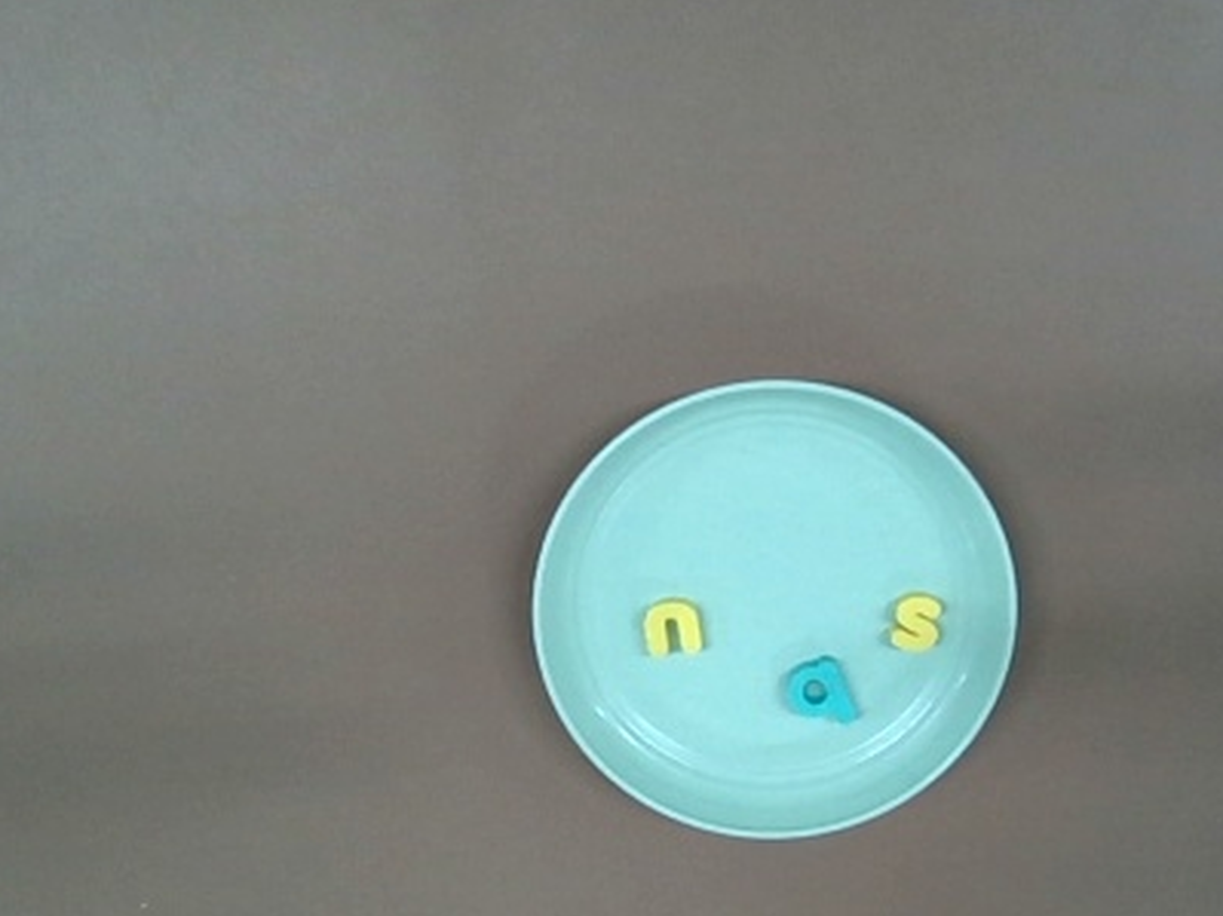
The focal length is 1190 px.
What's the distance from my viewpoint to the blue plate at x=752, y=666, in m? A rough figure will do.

About 0.52 meters

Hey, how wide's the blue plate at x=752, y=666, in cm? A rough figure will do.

About 20 centimeters

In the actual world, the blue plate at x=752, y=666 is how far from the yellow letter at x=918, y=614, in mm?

About 75 millimeters

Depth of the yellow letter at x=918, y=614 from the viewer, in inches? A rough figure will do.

About 20 inches

